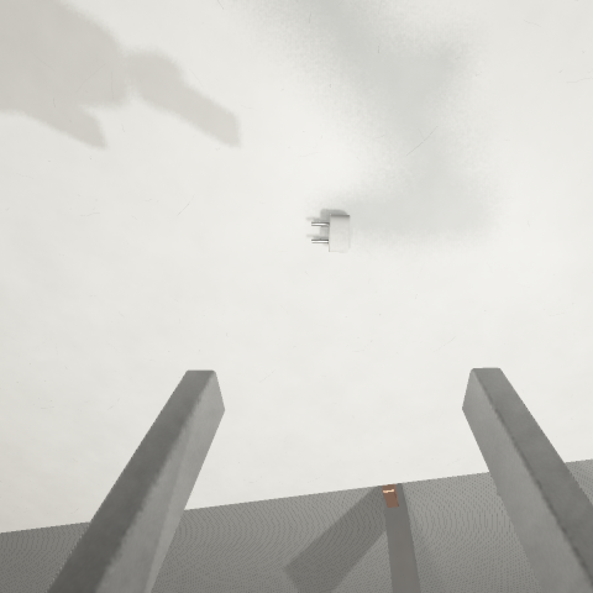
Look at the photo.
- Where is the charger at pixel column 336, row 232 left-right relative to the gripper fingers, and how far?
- 0.5 centimetres left
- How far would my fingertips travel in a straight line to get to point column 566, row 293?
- 37.2 centimetres
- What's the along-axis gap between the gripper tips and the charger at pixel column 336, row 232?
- 22.7 centimetres
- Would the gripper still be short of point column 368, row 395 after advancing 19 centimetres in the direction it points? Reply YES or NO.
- YES
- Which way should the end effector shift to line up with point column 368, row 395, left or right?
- Right
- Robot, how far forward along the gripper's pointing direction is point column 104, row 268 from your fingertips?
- 25.0 centimetres
